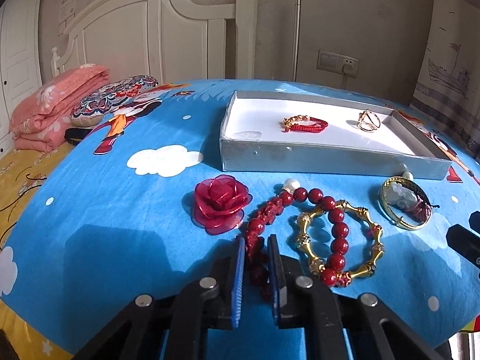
Prompt: Which side of the image would the patterned pillow @ [90, 110] move toward on its way to the red rose brooch, the left or the right?
Response: right

Prompt: The patterned pillow @ [90, 110] is fixed. To meet it, should the red rose brooch go farther from the camera or closer to the camera? Reply with one of those two words.
Response: farther

Prompt: From what you can see, is the red rose brooch narrow enough to fit between fingers opened to 20 mm? Write 1 for yes and 0 for no.
Response: 0

Prompt: To get to the red rose brooch in this view, which way must the white wooden headboard @ [146, 27] slide, left or right?
Response: right

Prompt: Which way in the image, up or down, should the robot move the red rose brooch to put it at the patterned pillow @ [90, 110]?
Response: up

Prompt: If the robot picked up the red rose brooch and set it down at the white wooden headboard @ [146, 27], would the object move farther from the camera or closer to the camera?
Response: farther

Prompt: For the white wooden headboard @ [146, 27] to reach the patterned pillow @ [90, 110], which vertical direction in the image does it need to move?
Response: down

